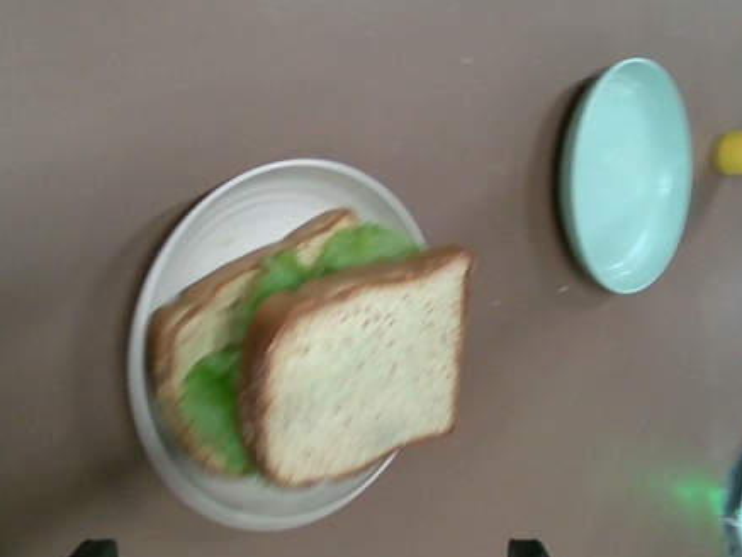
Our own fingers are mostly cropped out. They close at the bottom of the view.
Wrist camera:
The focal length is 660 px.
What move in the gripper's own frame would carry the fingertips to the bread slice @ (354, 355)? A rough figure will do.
right: 9 mm, up: 23 mm, forward: 166 mm

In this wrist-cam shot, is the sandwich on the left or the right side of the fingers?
left

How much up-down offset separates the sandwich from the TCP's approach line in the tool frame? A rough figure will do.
up: 24 mm

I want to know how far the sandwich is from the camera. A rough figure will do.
307 mm

